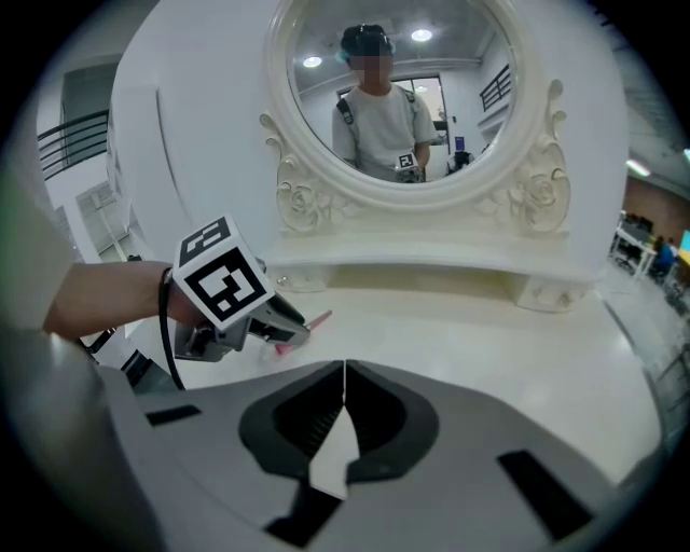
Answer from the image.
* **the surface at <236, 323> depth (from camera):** 6 in
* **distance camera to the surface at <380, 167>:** 11 in
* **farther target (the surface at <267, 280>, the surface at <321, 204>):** the surface at <321, 204>
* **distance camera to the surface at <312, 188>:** 13 in
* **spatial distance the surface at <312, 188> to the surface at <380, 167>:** 6 in
